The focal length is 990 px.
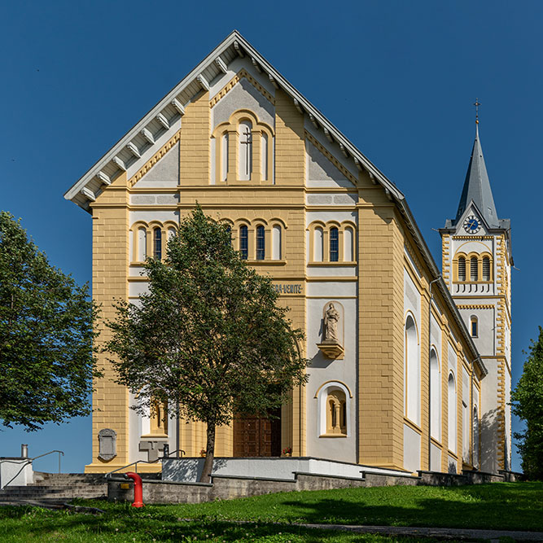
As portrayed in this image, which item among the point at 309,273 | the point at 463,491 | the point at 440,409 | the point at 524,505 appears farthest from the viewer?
the point at 440,409

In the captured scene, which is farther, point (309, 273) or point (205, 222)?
point (309, 273)

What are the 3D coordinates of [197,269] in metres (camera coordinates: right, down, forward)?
(-2.50, -0.06, 33.59)

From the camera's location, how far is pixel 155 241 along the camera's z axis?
4206 centimetres

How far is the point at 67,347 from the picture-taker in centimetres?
3722

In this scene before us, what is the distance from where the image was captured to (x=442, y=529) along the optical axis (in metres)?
20.8

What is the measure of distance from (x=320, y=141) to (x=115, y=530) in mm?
26067

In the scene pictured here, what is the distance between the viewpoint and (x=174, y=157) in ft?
140

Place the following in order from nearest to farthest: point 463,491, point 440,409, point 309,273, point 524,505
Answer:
point 524,505
point 463,491
point 309,273
point 440,409

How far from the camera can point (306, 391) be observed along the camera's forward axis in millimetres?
40406

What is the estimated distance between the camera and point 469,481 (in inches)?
1601

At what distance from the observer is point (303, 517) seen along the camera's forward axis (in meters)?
23.4

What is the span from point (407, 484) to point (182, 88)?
19.0 metres

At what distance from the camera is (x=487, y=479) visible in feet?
150

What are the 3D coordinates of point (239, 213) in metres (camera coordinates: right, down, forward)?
(-1.34, -2.43, 41.84)

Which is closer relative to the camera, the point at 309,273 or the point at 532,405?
the point at 309,273

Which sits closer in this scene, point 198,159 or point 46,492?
point 46,492

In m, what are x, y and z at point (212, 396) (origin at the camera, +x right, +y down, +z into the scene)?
(-1.91, 4.06, 32.38)

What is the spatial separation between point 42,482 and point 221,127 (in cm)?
1661

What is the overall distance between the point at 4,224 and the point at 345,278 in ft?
45.4

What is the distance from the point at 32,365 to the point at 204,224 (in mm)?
8146

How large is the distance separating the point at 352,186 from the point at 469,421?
41965 mm

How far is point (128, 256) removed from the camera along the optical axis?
137 ft
